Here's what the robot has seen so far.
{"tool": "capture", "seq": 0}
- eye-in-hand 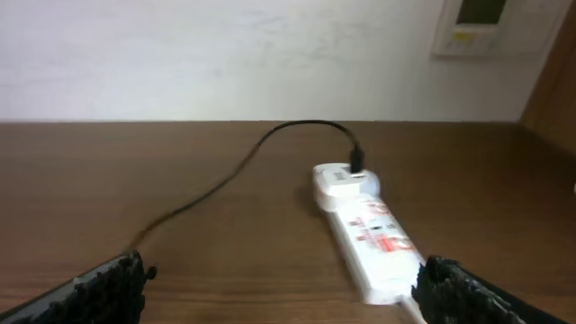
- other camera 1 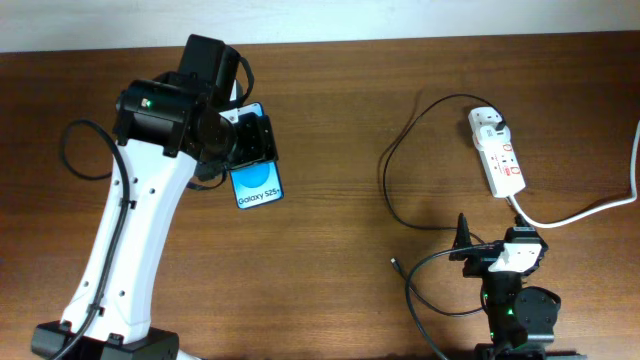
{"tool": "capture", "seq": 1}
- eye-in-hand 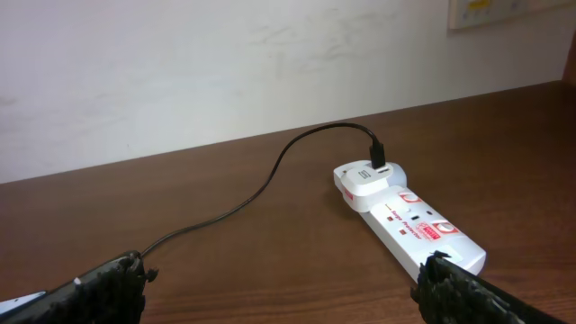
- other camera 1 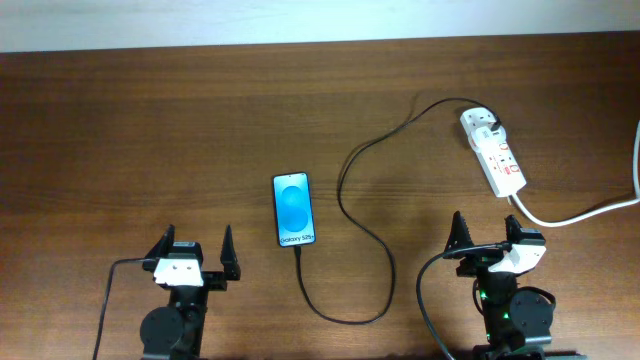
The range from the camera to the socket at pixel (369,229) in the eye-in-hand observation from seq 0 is 31.0 cm.
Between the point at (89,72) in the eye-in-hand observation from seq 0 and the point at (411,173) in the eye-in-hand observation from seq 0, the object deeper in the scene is the point at (89,72) in the eye-in-hand observation from seq 0.
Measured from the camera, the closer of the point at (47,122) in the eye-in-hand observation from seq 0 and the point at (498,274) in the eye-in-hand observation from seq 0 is the point at (498,274) in the eye-in-hand observation from seq 0.
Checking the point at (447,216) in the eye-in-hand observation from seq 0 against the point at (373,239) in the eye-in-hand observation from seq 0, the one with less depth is the point at (373,239) in the eye-in-hand observation from seq 0.
